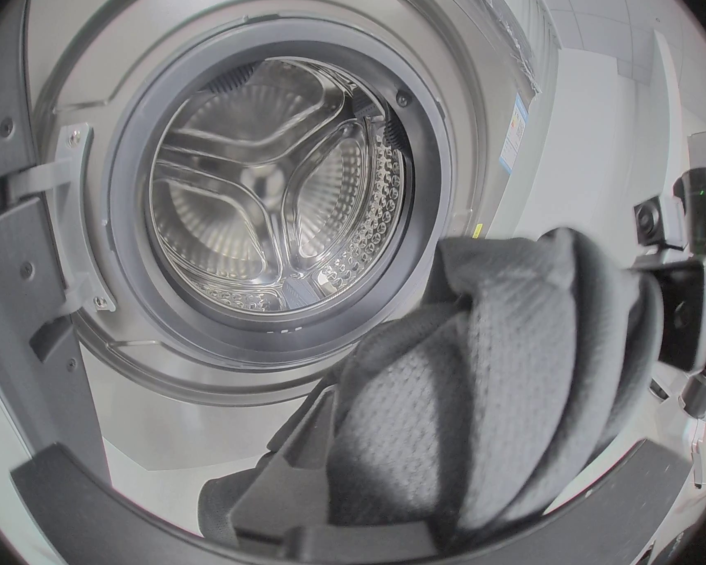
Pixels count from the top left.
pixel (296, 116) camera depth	34cm.
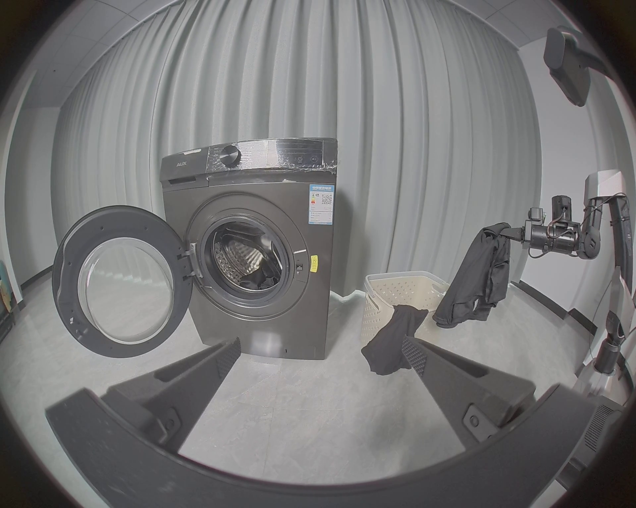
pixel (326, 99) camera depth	77cm.
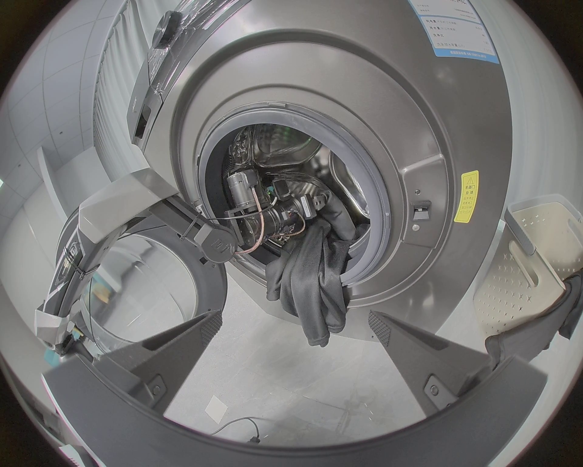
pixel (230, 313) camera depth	73cm.
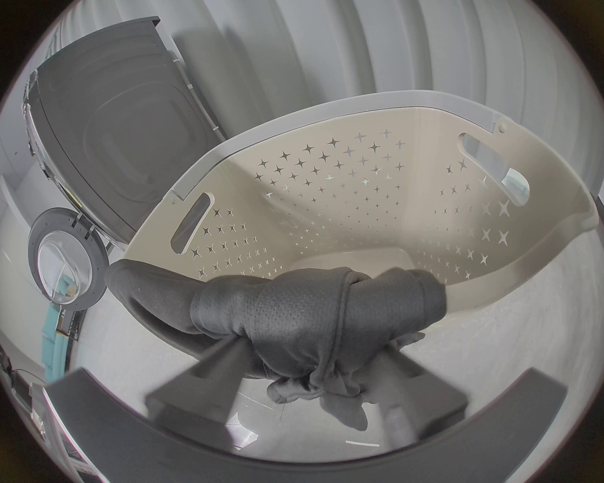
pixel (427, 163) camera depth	20cm.
